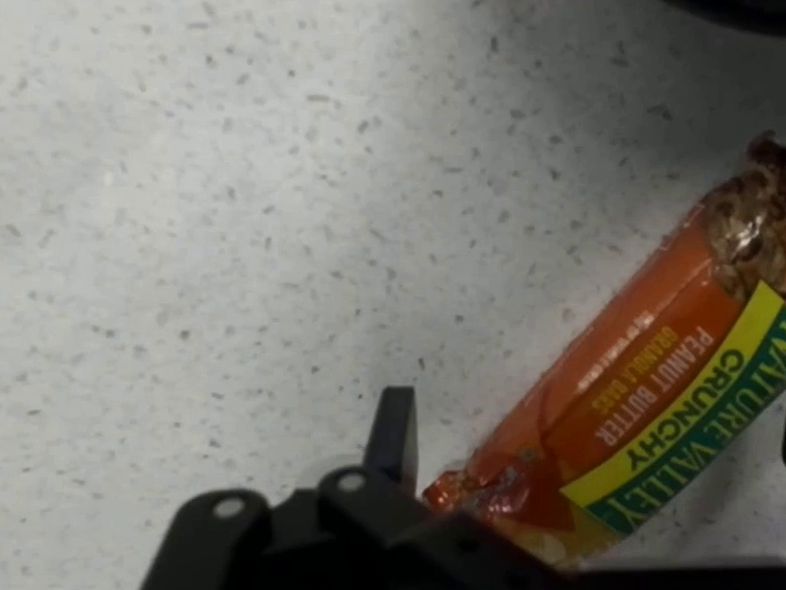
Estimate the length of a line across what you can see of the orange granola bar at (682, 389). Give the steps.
True span ≈ 4.3 cm
Opposite edges: (600, 311), (733, 437)
Span in pixels = √((733 − 600)² + (437 − 311)²) = 183 px
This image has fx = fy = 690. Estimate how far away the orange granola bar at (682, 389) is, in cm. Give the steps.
Depth = focal length × true span / span in pixels = 690 × 4.3 / 183 = 16.2 cm
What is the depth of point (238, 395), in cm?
17.5
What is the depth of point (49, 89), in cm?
14.7
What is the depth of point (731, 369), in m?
0.16
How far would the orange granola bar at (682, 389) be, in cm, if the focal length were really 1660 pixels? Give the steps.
Depth = focal length × true span / span in pixels = 1660 × 4.3 / 183 = 39.0 cm
